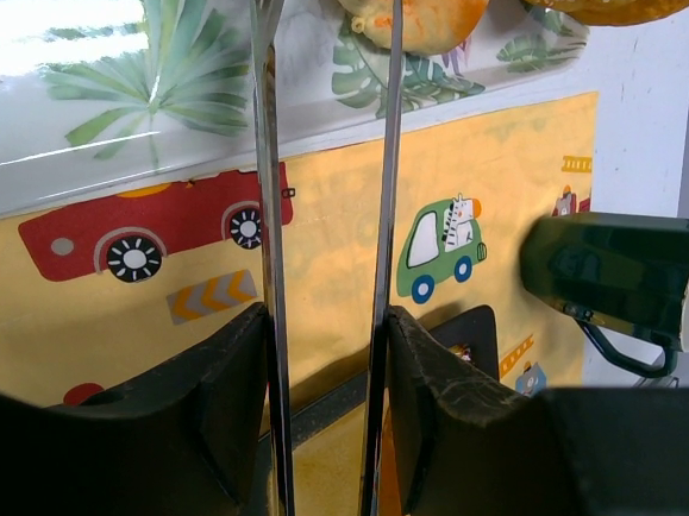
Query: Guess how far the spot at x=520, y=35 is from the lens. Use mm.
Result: Its depth is about 296 mm.
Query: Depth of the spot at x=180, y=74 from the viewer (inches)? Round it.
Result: That's 7 in.
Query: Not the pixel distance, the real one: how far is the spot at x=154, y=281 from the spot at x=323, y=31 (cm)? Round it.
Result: My estimate is 13 cm.
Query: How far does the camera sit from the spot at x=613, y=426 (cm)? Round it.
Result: 3 cm.
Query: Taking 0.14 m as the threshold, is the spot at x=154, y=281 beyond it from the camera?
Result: Yes.
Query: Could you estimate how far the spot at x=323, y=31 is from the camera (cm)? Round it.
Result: Roughly 20 cm from the viewpoint.
